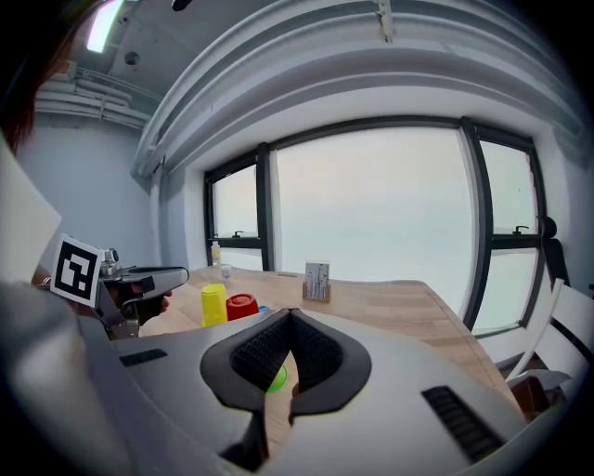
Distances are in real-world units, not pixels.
pixel <290, 170> ↔ pixel <222, 349> distance: 1223 mm
estimated depth of pixel <222, 349>: 52 mm
relative depth pixel <186, 183> wrt pixel <419, 277>: 531 mm
pixel <186, 183> / pixel <419, 277> distance: 2322 mm
pixel <215, 216>/pixel <222, 274> closer to camera: pixel <222, 274>
pixel <290, 170> camera depth: 1103 mm
range to pixel <303, 168>: 1056 mm
